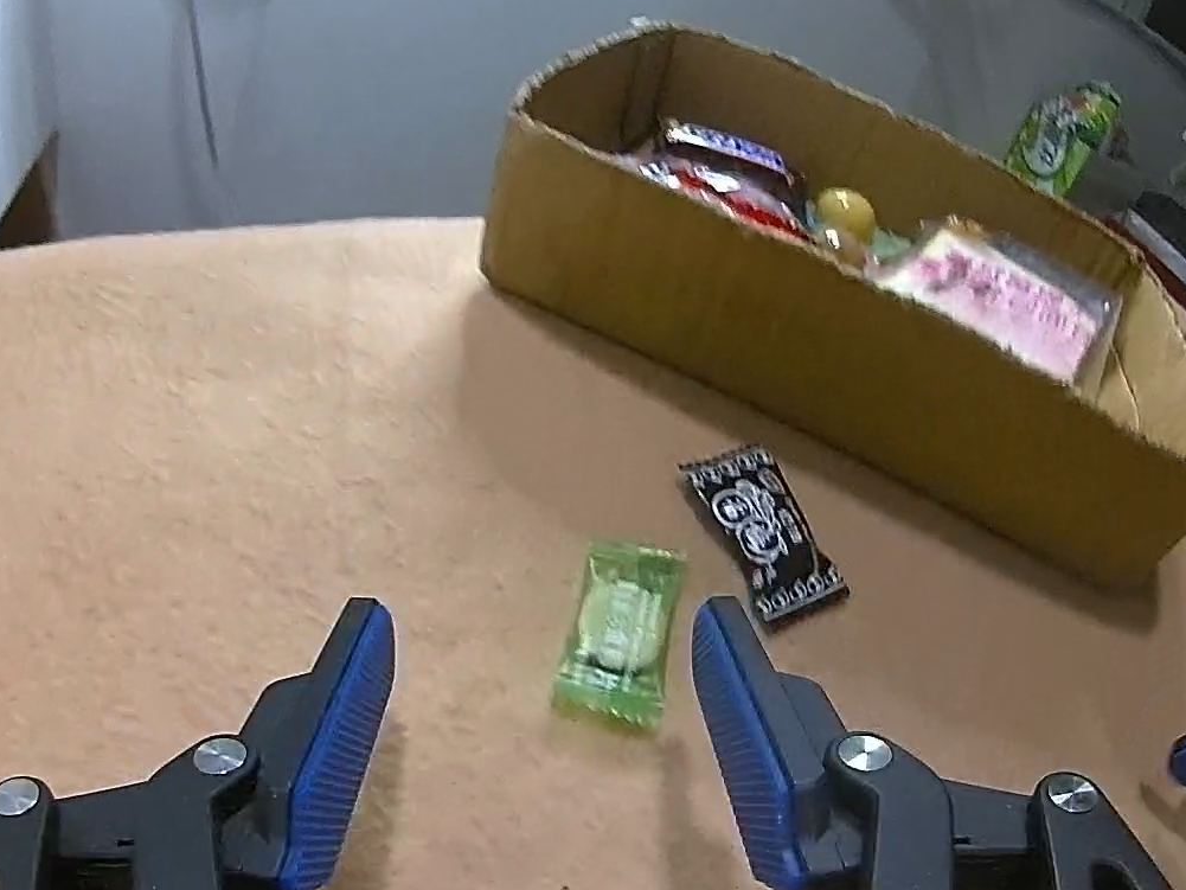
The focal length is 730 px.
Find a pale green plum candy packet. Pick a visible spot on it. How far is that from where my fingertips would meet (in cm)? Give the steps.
Where the fingertips would meet: at (545, 615), depth ~ 13.1 cm
Pale green plum candy packet: at (629, 588), depth ~ 16.6 cm
Ahead = object depth - fingertip depth = 16.6 - 13.1 = 3.5 cm
Right of the fingertips ~ 2.0 cm
Down from the fingertips ~ 0.3 cm
Distance = sqrt(ahead**2 + right**2 + down**2) = sqrt(3.5**2 + 2.0**2 + 0.3**2) = 4.0 cm
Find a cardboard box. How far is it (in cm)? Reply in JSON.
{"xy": [1103, 475], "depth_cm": 16.4}
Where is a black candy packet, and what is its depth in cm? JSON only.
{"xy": [741, 491], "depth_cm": 18.6}
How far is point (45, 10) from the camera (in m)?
0.428
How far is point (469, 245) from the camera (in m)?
0.247
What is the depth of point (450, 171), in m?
0.668
